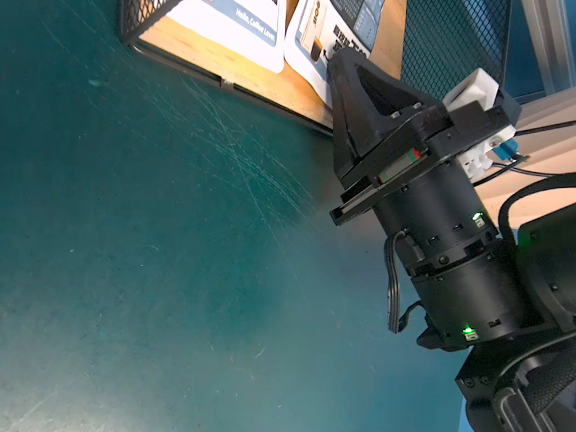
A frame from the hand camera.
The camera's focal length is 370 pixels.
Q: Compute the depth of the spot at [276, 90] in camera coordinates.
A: It's roughly 0.251 m from the lens.
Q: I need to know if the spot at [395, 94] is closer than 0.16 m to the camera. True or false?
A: False
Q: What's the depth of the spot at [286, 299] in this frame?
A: The depth is 0.287 m.
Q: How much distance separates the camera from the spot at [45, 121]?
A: Its depth is about 0.150 m.
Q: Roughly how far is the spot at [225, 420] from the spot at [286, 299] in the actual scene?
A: Around 0.095 m, point to point.
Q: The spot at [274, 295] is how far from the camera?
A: It's roughly 0.275 m from the lens.
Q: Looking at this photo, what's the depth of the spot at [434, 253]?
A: Depth: 0.236 m.
